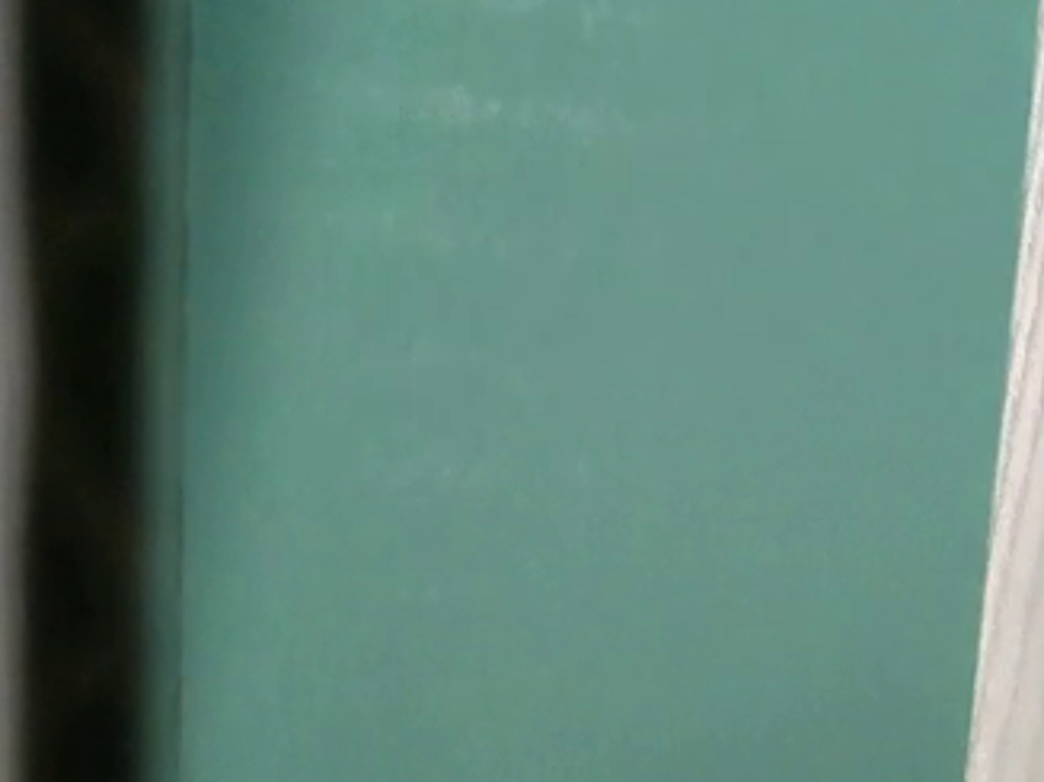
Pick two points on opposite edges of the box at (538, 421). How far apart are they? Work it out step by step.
True span ≈ 4.1 cm
Edge pixels: (170, 421), (1000, 421)
Apparent span = 1000 − 170 = 830 px
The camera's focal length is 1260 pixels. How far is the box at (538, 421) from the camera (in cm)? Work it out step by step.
Depth = focal length × true span / apparent span = 1260 × 4.1 / 830 = 6.2 cm
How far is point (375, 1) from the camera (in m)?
0.055
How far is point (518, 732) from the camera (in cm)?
6.0
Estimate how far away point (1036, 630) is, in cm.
20.8
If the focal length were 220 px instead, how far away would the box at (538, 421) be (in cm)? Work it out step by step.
Depth = focal length × true span / apparent span = 220 × 4.1 / 830 = 1.1 cm
